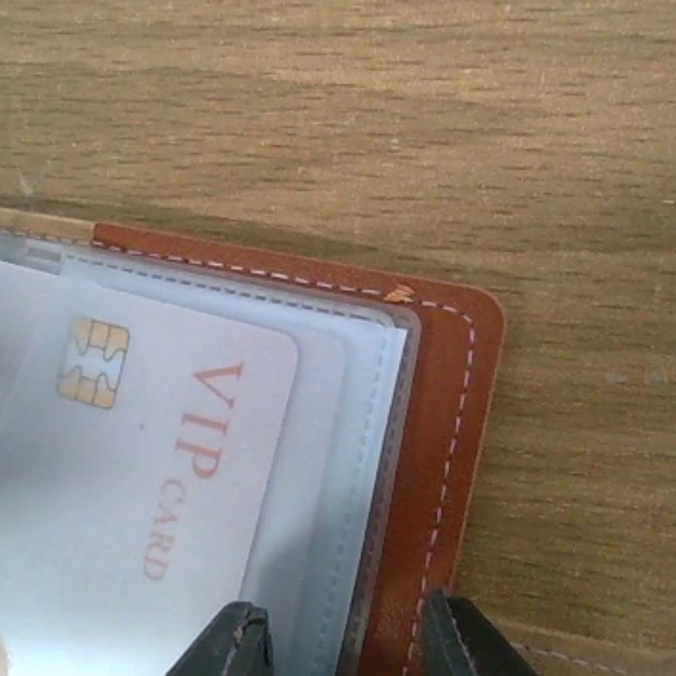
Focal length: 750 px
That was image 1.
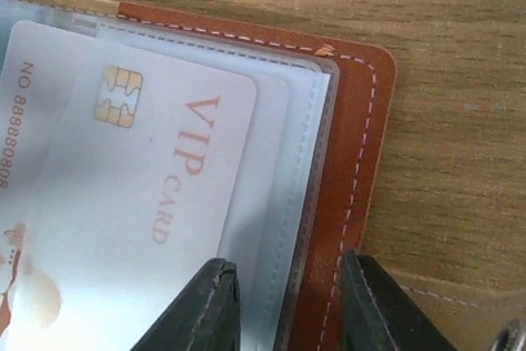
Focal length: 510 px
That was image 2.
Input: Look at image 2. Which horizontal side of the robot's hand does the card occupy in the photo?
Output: left
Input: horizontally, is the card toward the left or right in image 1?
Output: left
